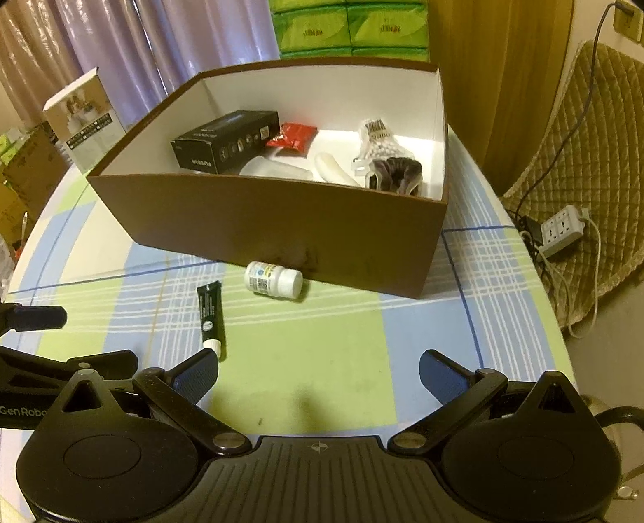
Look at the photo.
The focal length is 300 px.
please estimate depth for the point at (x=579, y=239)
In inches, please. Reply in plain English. 20.7 inches.
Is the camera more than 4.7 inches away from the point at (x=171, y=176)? Yes.
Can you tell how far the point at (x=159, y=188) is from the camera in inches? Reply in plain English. Somewhere near 9.0 inches.
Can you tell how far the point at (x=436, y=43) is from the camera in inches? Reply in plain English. That's 20.1 inches.
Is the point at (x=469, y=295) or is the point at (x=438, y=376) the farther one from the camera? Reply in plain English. the point at (x=469, y=295)
